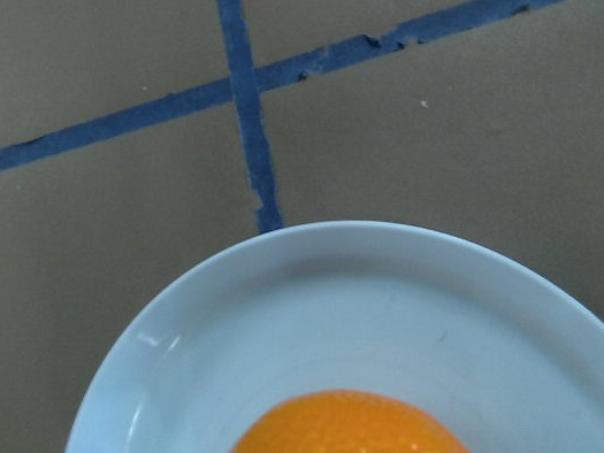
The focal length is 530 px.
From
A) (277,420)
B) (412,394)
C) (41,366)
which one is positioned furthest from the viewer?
(41,366)

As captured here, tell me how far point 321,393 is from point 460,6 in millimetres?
136

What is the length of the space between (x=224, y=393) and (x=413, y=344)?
0.07m

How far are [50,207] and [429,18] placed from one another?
16.3cm

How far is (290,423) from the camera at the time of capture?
0.460 ft

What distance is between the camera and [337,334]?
175mm

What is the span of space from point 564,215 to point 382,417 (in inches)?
3.31

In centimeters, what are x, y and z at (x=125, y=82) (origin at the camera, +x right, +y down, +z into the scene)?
(-7.1, -5.8, 21.3)

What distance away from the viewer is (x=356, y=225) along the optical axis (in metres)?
0.16

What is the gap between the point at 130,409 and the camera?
0.18 meters

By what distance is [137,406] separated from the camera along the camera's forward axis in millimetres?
184

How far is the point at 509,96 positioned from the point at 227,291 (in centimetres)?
11.3

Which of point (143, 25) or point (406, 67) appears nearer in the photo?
point (406, 67)

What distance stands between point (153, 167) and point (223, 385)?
8.6cm

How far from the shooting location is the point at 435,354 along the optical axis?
0.17m

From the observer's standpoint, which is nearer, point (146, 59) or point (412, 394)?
point (412, 394)

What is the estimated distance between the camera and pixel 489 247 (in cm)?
16.9

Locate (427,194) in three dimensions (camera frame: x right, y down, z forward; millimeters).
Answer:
(42, -11, 176)

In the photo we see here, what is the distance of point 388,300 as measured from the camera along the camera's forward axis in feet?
0.56

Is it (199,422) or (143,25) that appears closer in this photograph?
(199,422)

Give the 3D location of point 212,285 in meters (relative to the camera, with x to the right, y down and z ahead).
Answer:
(-0.030, 0.020, 0.176)

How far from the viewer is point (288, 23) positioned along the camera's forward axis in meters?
0.20

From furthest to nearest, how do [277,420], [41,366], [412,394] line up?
[41,366], [412,394], [277,420]
